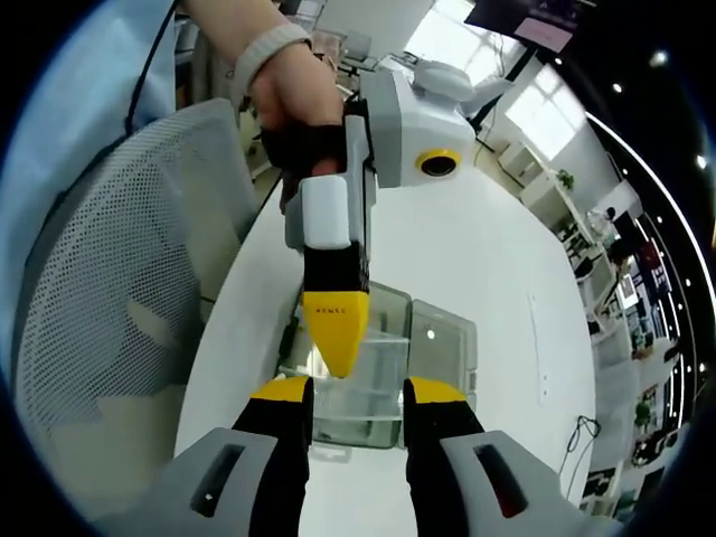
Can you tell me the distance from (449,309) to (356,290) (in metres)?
0.269

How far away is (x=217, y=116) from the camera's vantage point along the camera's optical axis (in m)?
0.161

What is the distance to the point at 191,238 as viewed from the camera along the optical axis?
0.710 feet

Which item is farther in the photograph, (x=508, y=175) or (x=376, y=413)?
(x=508, y=175)

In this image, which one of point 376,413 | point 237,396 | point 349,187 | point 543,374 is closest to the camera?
point 349,187

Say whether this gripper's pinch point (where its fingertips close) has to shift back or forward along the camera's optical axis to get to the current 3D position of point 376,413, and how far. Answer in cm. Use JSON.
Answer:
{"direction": "forward", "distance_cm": 8.5}

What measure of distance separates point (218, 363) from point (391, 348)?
0.576ft

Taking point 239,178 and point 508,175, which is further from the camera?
point 508,175

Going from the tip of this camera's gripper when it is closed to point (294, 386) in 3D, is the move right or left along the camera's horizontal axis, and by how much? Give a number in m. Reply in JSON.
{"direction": "left", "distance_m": 0.031}

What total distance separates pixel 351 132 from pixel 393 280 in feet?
0.772

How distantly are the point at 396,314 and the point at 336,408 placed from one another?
122mm

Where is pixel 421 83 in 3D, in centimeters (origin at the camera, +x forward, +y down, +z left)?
(9.8, -10.7, -3.5)

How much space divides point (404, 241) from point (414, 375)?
8.05 inches

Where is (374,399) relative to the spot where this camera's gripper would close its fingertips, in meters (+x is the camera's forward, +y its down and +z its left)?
(0.098, 0.071, -0.012)

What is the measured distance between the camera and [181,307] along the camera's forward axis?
22.1cm

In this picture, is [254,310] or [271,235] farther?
[271,235]

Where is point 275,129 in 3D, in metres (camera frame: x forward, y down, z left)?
(0.118, -0.087, 0.050)

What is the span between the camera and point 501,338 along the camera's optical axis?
350 mm

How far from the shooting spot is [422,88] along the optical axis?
10.1 centimetres

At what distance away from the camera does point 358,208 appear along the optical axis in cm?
9.9

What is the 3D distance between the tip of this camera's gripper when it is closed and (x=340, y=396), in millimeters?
112

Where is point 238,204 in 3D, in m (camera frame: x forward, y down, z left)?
(0.253, -0.084, 0.146)

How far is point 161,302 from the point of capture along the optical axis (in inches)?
7.56

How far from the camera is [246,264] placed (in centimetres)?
24.5

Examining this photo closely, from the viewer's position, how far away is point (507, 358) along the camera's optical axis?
0.334 m

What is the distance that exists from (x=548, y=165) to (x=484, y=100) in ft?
15.985

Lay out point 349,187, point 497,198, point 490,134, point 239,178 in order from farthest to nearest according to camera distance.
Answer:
point 490,134, point 497,198, point 239,178, point 349,187
